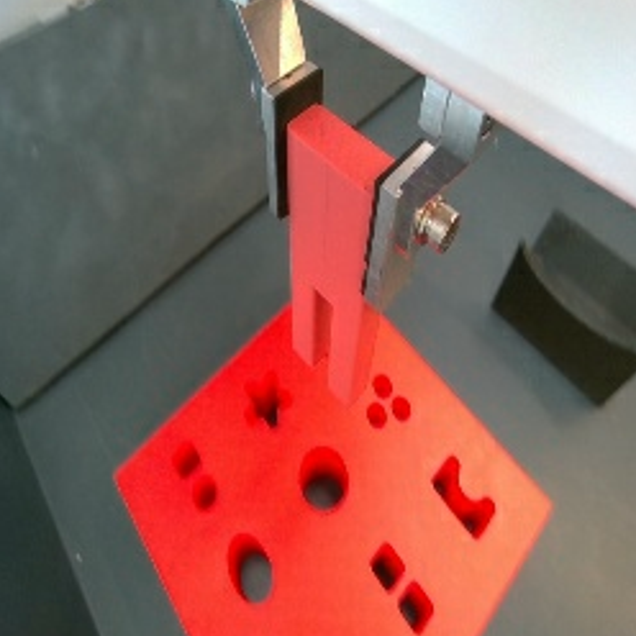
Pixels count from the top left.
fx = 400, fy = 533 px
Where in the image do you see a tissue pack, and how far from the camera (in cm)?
No tissue pack in this image.
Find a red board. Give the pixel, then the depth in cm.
column 196, row 501, 29.4 cm
